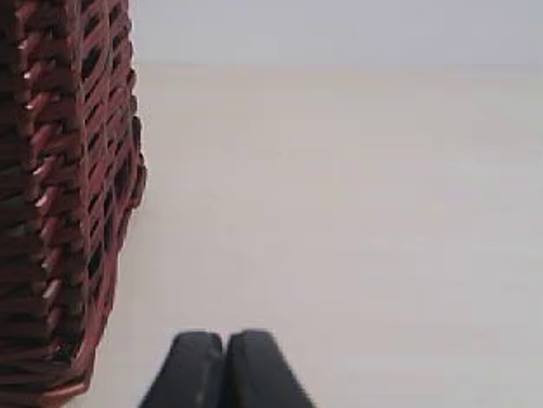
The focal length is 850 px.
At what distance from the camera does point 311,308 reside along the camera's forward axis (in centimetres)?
44.2

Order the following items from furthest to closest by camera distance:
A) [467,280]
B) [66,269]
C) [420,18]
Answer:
[420,18], [467,280], [66,269]

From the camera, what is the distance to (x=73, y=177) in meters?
0.33

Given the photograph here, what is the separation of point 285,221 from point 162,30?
0.861 feet

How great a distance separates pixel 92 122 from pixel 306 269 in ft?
0.56

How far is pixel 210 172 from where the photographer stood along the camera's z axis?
55.6 cm

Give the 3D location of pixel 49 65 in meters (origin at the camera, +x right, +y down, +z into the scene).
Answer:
(-0.080, -0.050, 0.302)

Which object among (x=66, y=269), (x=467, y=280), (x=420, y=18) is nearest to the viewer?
(x=66, y=269)

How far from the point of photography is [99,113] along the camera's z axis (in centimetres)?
36.5

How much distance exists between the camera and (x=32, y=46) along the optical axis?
0.29m

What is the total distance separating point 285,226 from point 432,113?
0.20m

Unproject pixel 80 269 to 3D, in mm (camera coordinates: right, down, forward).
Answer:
(-78, 27, 349)

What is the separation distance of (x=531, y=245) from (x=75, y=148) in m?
0.29

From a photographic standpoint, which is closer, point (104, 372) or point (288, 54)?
point (104, 372)

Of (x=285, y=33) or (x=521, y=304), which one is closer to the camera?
(x=521, y=304)

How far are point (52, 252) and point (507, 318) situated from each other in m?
0.24

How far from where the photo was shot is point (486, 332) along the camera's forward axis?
439 millimetres

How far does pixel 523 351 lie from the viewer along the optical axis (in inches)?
16.92

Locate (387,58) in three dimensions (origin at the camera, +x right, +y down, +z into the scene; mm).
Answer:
(98, -123, 722)

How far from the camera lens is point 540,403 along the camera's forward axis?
15.75 inches

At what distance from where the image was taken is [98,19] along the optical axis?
34.5 centimetres

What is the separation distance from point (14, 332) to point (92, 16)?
0.13 m

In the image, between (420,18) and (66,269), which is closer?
(66,269)
